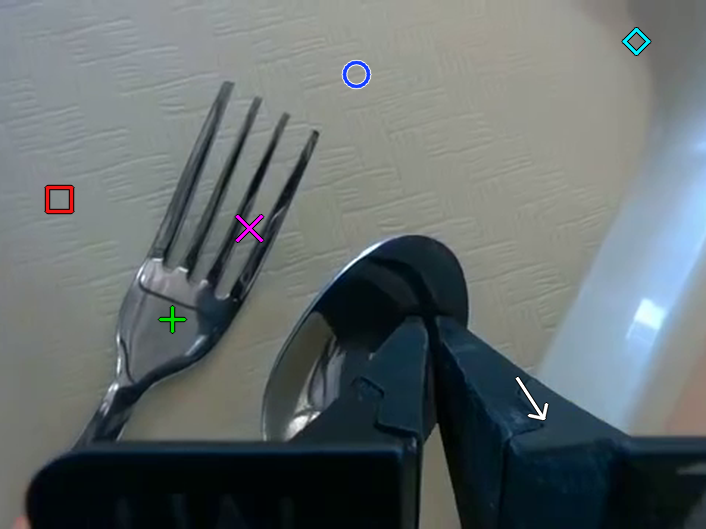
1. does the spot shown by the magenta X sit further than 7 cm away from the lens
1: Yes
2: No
1: Yes
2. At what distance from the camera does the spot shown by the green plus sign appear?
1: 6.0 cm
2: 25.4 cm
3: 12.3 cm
3: 12.3 cm
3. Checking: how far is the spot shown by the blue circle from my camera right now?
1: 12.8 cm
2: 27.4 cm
1: 12.8 cm
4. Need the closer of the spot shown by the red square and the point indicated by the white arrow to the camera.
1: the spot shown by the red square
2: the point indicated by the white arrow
2: the point indicated by the white arrow
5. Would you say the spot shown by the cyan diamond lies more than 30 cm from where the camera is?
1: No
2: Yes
1: No
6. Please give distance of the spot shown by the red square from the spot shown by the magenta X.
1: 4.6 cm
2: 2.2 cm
1: 4.6 cm
